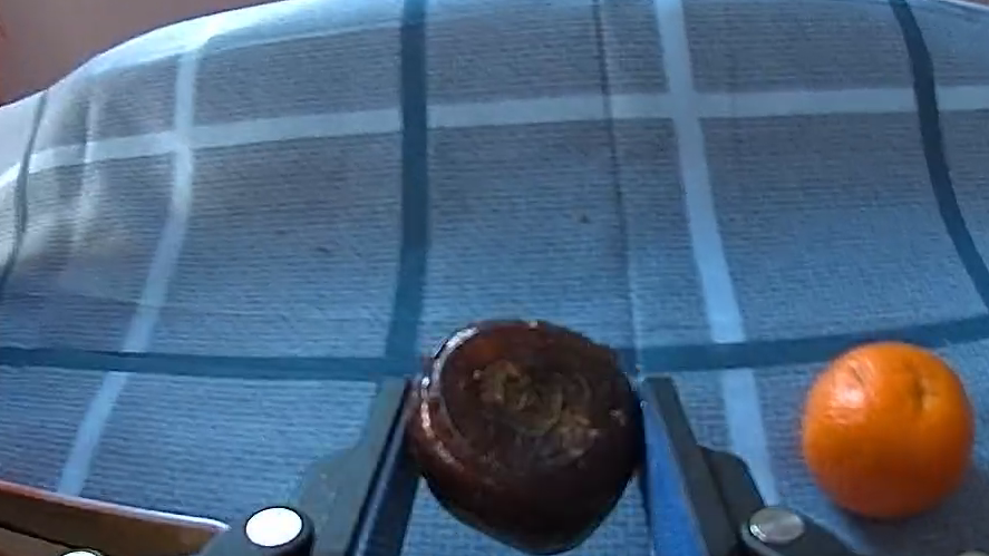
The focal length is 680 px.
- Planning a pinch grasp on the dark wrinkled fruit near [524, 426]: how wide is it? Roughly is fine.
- 4 cm
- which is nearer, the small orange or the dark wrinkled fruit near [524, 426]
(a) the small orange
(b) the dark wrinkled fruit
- b
